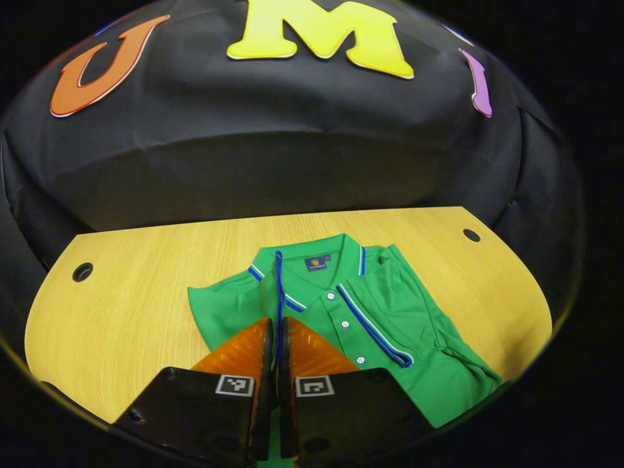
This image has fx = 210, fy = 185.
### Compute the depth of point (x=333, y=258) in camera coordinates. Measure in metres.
0.300 metres

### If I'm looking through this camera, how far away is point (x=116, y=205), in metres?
0.271 metres

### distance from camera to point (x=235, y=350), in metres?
0.092 metres

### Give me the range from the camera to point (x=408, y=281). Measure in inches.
10.1 inches

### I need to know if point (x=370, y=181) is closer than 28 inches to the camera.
Yes

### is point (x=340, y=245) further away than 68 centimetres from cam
No

